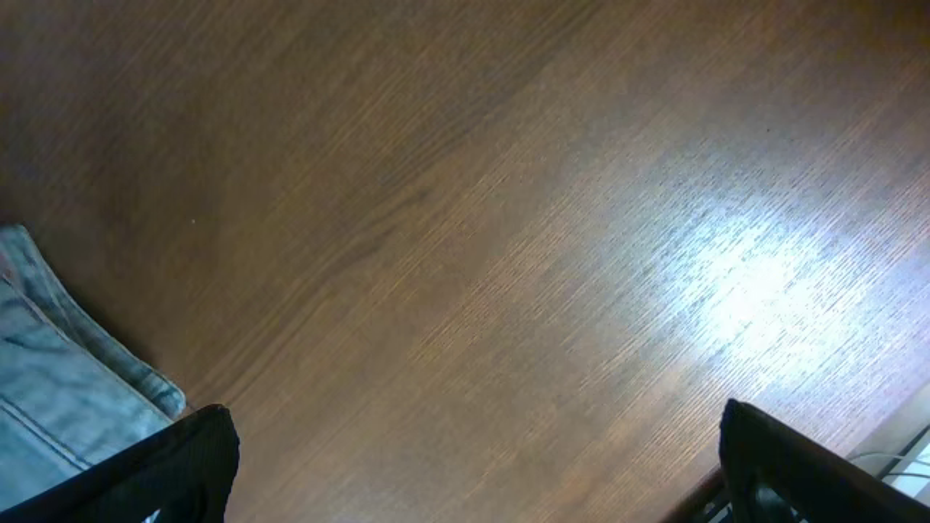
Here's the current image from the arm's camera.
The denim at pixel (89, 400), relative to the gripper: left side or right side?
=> left
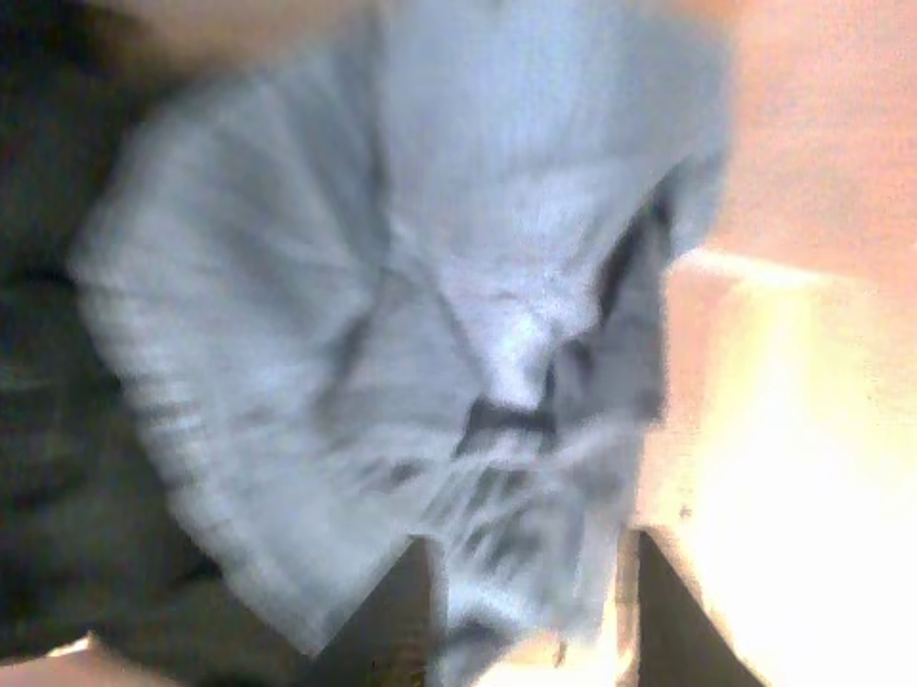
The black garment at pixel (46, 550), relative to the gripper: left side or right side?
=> left
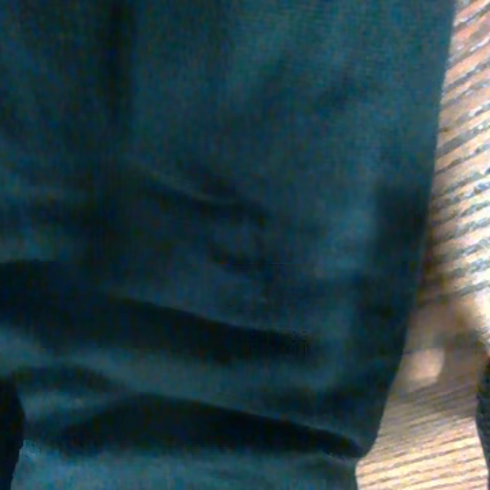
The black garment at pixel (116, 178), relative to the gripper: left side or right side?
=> left
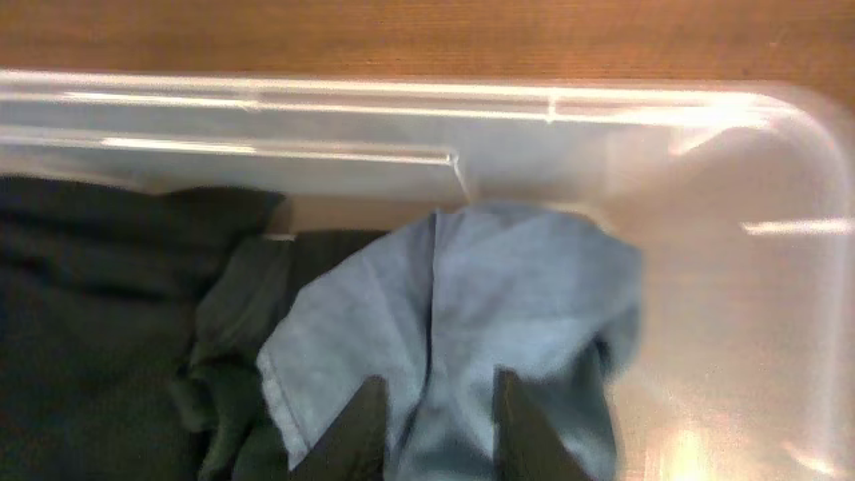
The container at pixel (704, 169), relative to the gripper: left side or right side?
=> right
